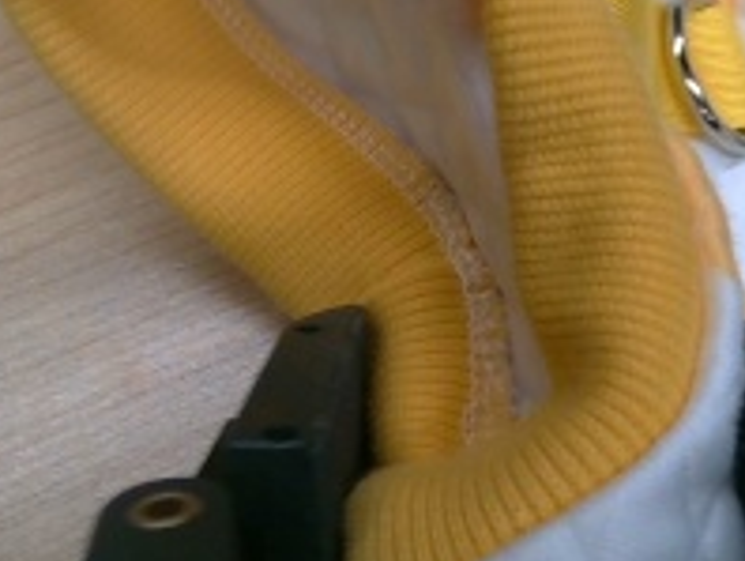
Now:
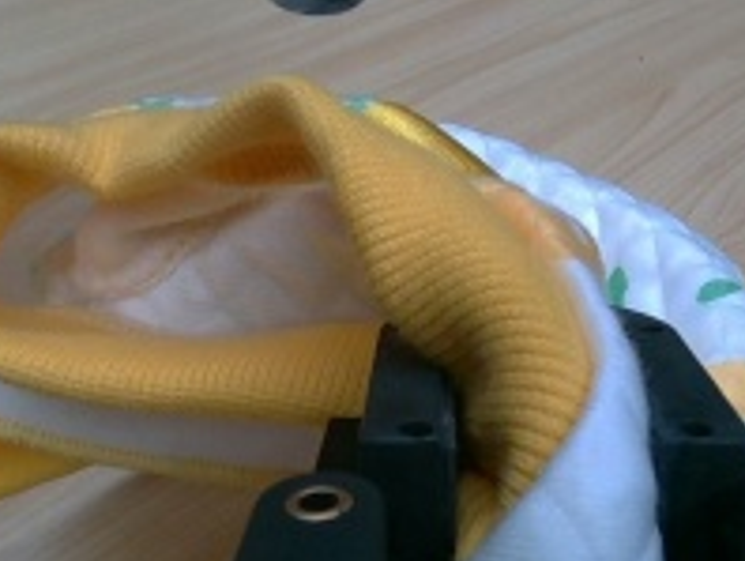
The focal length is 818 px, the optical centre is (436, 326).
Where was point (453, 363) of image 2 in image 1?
moved
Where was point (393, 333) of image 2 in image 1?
moved
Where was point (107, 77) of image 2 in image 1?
out of view
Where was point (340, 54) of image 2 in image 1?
out of view
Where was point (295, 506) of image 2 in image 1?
on the gripper
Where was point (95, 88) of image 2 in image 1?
out of view
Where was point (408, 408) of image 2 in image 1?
on the gripper
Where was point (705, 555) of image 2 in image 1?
on the gripper
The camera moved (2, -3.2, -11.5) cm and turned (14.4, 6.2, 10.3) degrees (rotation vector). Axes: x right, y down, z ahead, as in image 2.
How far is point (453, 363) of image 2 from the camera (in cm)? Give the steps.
In image 1: it moved, so can't triangulate
Depth by eye ≈ 9.2 cm
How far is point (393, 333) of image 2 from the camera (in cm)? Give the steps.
In image 1: it moved, so can't triangulate
Depth by eye ≈ 10.1 cm
